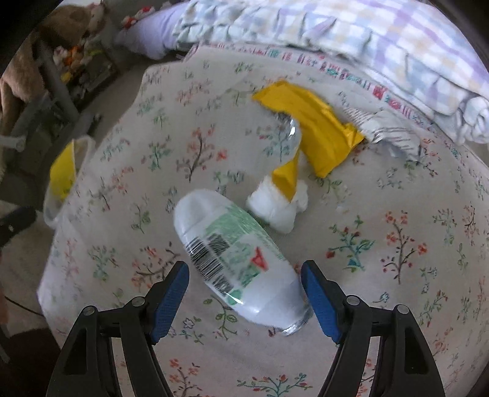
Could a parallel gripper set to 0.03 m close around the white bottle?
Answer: no
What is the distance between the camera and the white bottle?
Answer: 0.103 m
